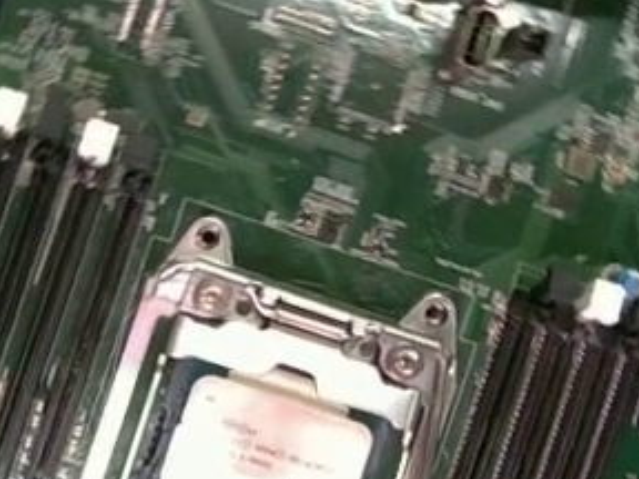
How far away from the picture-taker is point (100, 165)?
18.6cm

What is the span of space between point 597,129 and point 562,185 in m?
0.02

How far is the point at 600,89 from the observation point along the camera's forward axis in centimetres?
21.9

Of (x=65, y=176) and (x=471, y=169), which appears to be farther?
(x=471, y=169)

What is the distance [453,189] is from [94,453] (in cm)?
10.4

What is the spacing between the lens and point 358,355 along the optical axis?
208 millimetres

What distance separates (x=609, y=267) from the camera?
0.720 feet

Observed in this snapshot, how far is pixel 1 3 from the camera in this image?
197 millimetres

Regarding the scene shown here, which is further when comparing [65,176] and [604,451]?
[604,451]

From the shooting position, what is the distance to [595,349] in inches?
8.42

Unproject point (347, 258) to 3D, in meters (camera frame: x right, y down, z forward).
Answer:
(0.006, 0.004, 0.210)

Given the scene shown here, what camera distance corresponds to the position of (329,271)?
210mm

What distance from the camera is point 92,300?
199 millimetres

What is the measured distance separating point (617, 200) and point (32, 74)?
0.14 meters

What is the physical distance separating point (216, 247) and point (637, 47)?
0.11 m

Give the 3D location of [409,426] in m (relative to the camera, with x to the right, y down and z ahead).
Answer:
(0.020, 0.043, 0.208)
